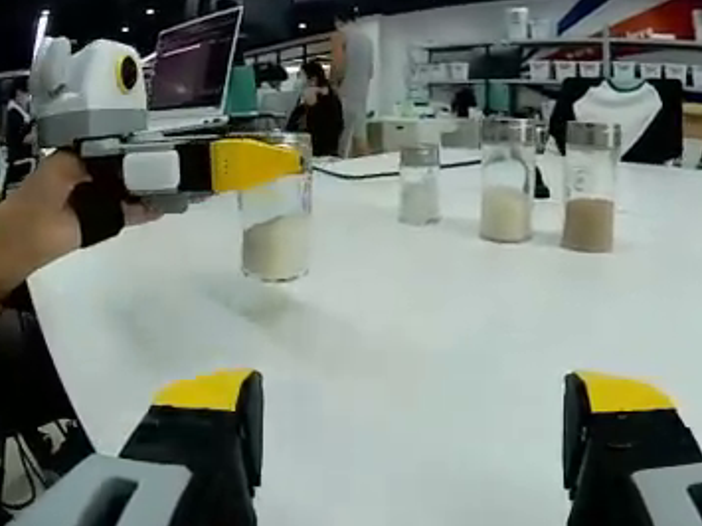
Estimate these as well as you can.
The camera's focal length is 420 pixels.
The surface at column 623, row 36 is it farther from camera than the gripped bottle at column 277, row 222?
yes
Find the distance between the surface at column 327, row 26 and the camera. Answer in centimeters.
502.2 cm
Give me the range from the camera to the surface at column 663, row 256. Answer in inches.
12.4 in
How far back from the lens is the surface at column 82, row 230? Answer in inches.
9.2 in
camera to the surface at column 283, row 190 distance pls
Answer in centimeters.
23.2 cm
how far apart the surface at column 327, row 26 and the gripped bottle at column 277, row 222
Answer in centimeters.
573.5 cm
